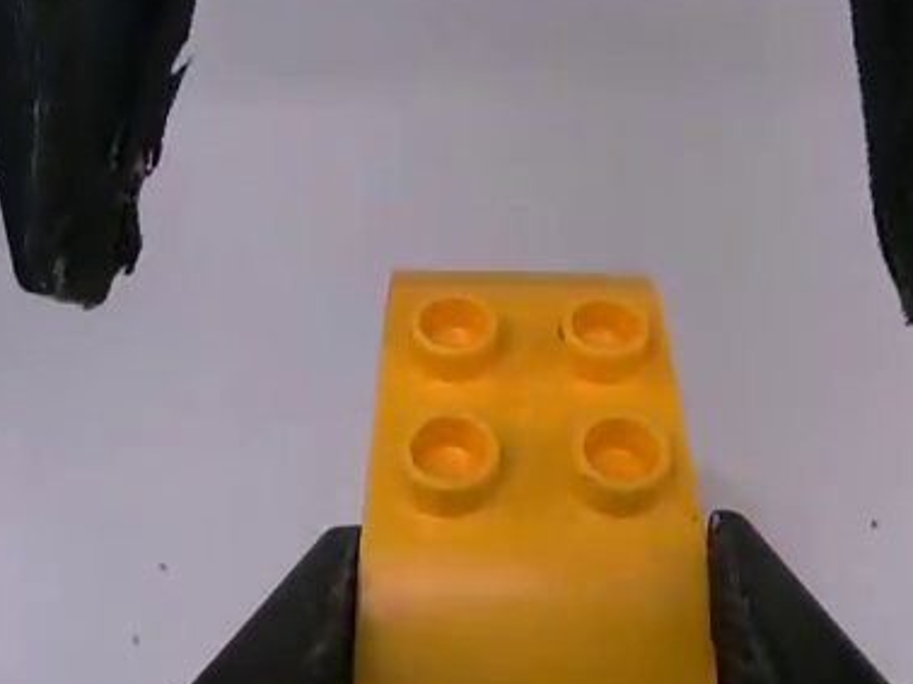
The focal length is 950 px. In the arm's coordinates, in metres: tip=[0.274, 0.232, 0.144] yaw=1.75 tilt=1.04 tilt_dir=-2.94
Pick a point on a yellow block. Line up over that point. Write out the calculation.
Yellow block: pixel (534, 663)
Spot straight below the gripper: (538, 573)
Gap right in the picture ≈ 0.000 m
Gap up in the picture ≈ -0.010 m
Picture right, in the arm's axes = (cos(yaw), sin(yaw)) = (cos(1.75), sin(1.75)) = (-0.178, 0.984)
Picture up, in the arm's axes = (-sin(yaw), cos(yaw)) = (-0.984, -0.178)
Move = gap right · picture right + gap up · picture up = 0.000 · (-0.178, 0.984) + (-0.010) · (-0.984, -0.178) = (0.010, 0.002) m
New position = tip + move = (0.274, 0.232) + (0.010, 0.002) = (0.284, 0.234) m
Length of the move = √(0.010² + 0.002²) = 0.010 m
Lined up before moving (within 0.02 m)? 0.010 < 0.02, so yes
